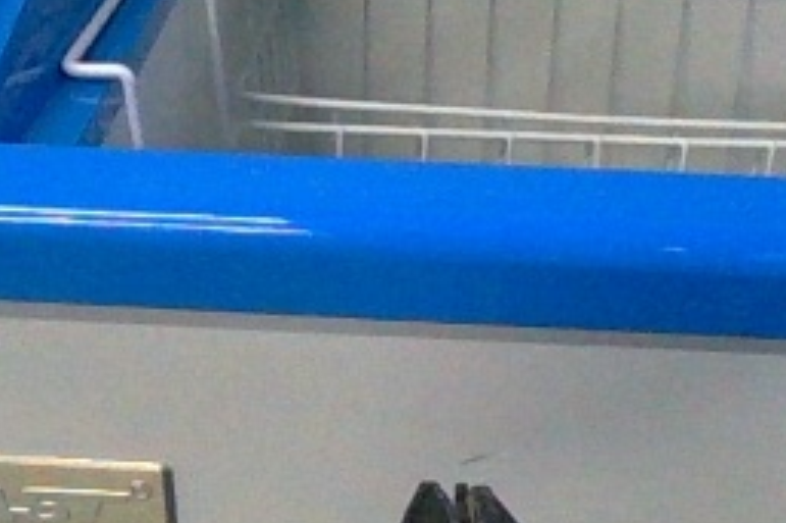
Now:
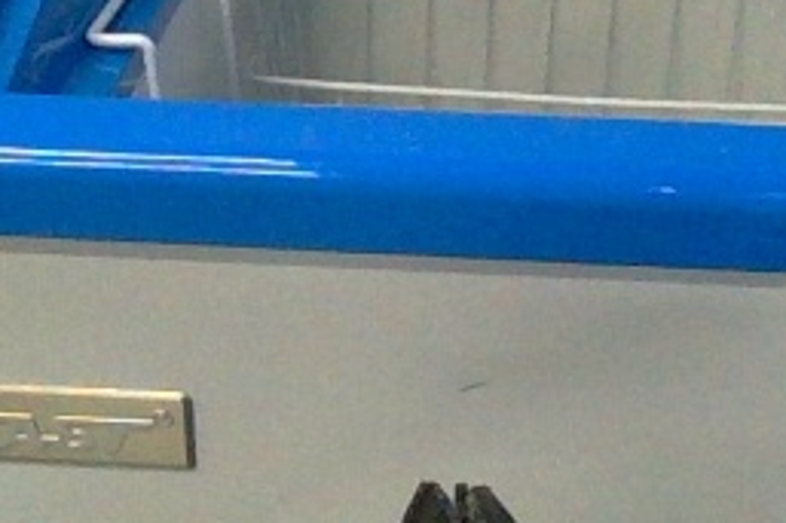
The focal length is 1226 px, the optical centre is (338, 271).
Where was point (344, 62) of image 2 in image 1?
[339, 75]
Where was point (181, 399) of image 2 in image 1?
[161, 469]
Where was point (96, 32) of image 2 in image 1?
[72, 60]
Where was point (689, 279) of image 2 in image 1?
[714, 347]
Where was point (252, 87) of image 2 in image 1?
[243, 104]
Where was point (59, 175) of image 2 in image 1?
[22, 234]
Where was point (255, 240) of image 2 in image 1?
[237, 304]
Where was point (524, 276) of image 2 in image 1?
[533, 343]
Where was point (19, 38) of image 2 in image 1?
out of view
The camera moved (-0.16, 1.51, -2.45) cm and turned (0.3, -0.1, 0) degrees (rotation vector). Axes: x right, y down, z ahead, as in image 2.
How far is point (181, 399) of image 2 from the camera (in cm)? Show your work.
Match in image 1: (161, 469)
Lens distortion: small
Without the rotation = (161, 469) rotated by (-0.3, 0.1, 0) degrees = (163, 476)
Parallax in y = 476 - 399 = 77 px
Pixels from centre = 476 - 271 = 205 px
Depth = (focal length * move down - pixels from centre * move ahead) / parallax = (1226 * 1.51 - 205 * (-2.45)) / 77 = (1851.26 - (-502.25)) / 77 = 2353.51 / 77 = 30.6 cm
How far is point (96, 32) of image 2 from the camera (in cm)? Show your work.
Match in image 1: (72, 60)
Lens distortion: small
Without the rotation = (72, 60) rotated by (-0.3, 0.1, 0) degrees = (74, 67)
Parallax in y = 67 - 32 = 35 px
Pixels from centre = 67 - 271 = -204 px
Depth = (focal length * move down - pixels from centre * move ahead) / parallax = (1226 * 1.51 - (-204) * (-2.45)) / 35 = (1851.26 - 499.8) / 35 = 1351.46 / 35 = 38.6 cm
